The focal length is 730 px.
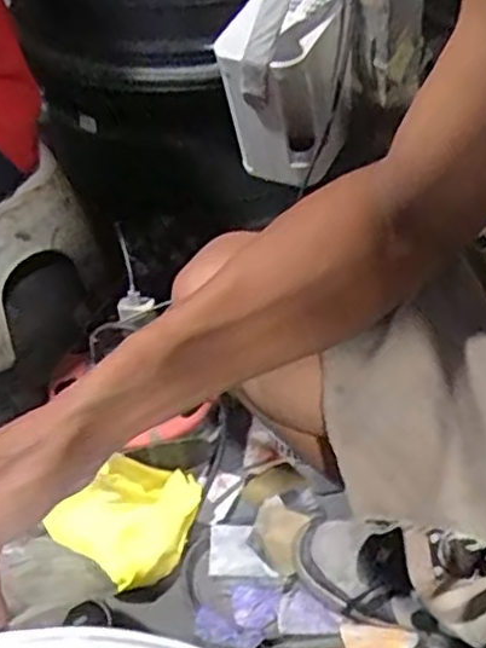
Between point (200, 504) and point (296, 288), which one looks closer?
point (296, 288)

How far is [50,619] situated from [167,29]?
25.35 inches

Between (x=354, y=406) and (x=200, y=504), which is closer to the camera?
(x=354, y=406)

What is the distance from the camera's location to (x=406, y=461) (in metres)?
0.50

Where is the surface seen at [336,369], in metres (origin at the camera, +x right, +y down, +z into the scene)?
(0.062, 0.030, 0.477)

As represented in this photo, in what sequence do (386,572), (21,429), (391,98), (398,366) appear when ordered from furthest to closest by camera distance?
(391,98), (386,572), (398,366), (21,429)

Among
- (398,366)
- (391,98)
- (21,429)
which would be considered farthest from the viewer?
(391,98)

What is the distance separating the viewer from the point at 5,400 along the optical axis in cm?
93.8

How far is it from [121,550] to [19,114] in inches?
19.83

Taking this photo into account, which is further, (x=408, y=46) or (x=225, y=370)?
(x=408, y=46)

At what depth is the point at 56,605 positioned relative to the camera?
630 millimetres

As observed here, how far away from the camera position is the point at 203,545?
0.79 metres

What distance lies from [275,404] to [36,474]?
7.40 inches

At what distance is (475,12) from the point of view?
0.999ft

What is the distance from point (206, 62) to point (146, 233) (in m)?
0.24

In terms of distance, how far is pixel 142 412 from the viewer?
0.40 metres

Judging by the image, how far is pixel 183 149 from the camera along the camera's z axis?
933mm

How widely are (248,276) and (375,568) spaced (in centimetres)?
40.0

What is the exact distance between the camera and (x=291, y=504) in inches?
31.89

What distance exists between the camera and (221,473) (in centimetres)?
83.6

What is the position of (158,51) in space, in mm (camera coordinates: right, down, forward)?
(-97, -317, 858)

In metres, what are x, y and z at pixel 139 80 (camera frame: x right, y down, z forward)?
(-0.120, -0.285, 0.864)

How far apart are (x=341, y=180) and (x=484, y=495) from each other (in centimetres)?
22.4
